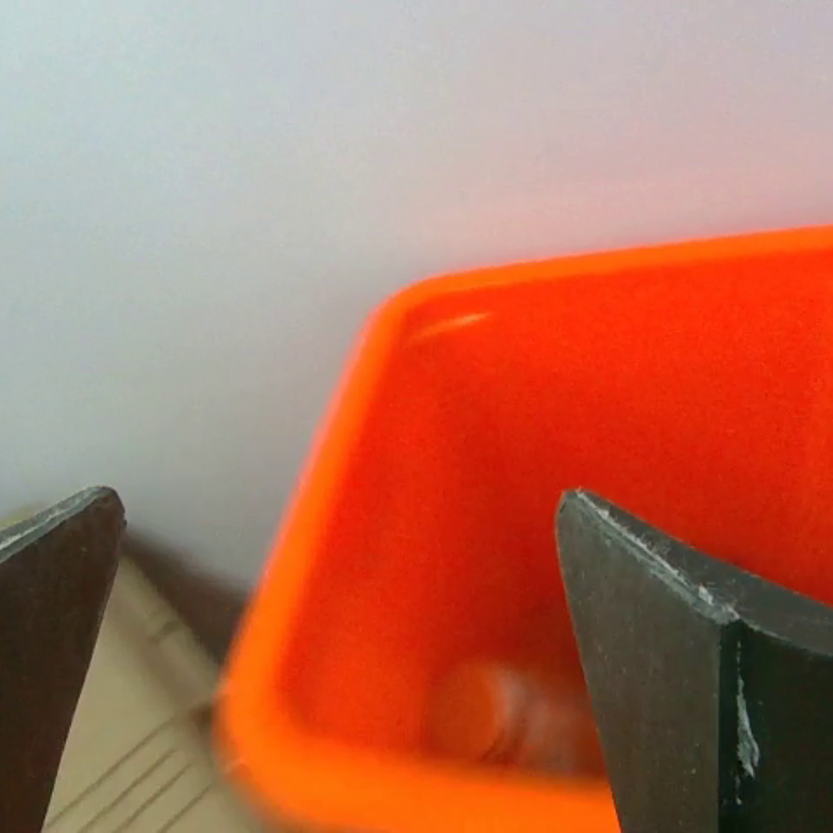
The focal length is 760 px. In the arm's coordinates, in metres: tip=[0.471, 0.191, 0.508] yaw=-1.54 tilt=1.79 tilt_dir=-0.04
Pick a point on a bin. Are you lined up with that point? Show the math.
Bin: at (807, 388)
Spot straight below the gripper: (469, 791)
Gap right in the image ≈ 0.197 m
Gap up in the image ≈ 0.231 m
Image right, in the arm's axes = (cos(yaw), sin(yaw)) = (cos(-1.54), sin(-1.54)) = (0.031, -1.000)
Image up, in the arm's axes = (-sin(yaw), cos(yaw)) = (1.000, 0.031)
Move = gap right · image right + gap up · image up = 0.197 · (0.031, -1.000) + 0.231 · (1.000, 0.031) = (0.237, -0.190) m
Target = tip + move = (0.471, 0.191) + (0.237, -0.190) = (0.708, 0.001) m
Length of the move = √(0.237² + (-0.190)²) = 0.304 m
Lined up (within 0.02 m)? 0.304 ≥ 0.02, so no
